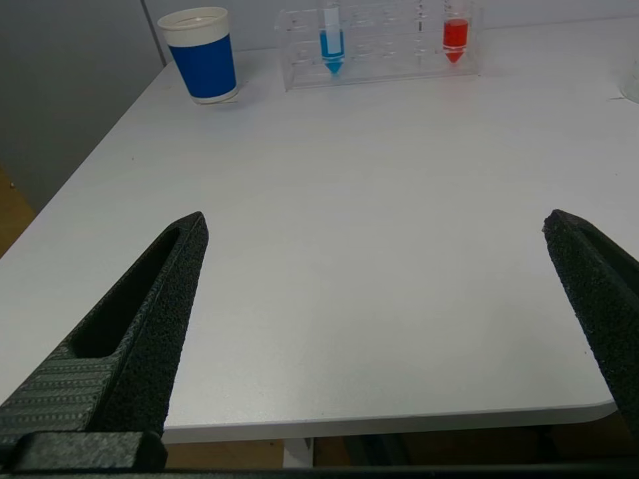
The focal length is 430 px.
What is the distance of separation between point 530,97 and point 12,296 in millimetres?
509

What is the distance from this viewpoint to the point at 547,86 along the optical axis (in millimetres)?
465

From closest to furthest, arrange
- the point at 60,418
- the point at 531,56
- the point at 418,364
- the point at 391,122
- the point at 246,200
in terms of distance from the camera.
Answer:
the point at 60,418
the point at 418,364
the point at 246,200
the point at 391,122
the point at 531,56

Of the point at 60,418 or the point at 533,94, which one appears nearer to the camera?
the point at 60,418

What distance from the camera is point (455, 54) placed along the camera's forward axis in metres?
0.505

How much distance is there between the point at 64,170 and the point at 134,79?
0.319 meters

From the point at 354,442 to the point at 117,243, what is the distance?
9.50 inches

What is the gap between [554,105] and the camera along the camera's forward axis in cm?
43.3

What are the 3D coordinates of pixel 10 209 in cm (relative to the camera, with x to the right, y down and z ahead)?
(-146.6, -14.1, 211.7)

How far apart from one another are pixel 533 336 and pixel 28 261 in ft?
1.213

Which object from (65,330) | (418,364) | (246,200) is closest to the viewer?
(418,364)

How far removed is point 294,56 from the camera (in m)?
0.548

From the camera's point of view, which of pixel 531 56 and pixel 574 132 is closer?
pixel 574 132

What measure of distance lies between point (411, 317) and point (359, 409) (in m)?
0.066

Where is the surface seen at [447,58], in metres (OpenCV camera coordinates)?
(0.158, -0.223, 0.515)

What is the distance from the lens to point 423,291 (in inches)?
10.75

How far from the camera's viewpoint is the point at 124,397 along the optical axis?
0.076m

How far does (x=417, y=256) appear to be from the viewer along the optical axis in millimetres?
297

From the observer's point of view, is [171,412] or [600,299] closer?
[600,299]

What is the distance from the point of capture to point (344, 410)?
0.728 feet

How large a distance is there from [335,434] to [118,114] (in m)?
0.807

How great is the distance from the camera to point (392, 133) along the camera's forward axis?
0.428 metres

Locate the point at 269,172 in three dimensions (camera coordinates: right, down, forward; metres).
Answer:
(-0.046, -0.062, 0.403)
